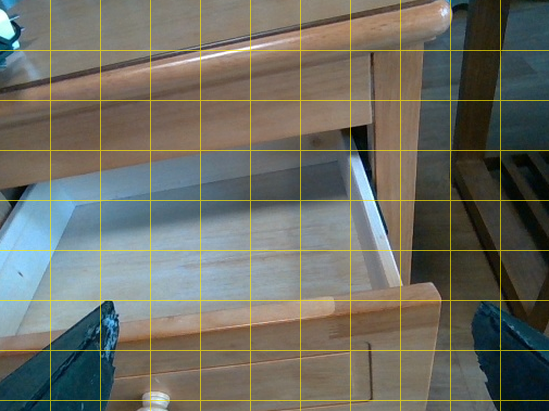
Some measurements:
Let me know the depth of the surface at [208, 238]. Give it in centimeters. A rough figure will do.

44

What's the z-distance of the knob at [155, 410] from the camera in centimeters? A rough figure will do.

27

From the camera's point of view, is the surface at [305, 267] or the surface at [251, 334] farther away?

surface at [305, 267]

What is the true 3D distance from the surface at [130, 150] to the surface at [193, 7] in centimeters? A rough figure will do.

15

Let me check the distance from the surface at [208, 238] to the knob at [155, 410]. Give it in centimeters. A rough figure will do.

20

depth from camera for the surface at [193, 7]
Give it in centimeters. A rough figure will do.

39

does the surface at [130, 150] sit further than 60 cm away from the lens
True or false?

False.

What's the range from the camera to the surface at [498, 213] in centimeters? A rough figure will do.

73

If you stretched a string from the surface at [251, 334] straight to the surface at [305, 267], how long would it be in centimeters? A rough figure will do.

16

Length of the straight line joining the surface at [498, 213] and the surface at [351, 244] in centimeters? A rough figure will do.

44

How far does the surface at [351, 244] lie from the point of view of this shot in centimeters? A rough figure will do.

40

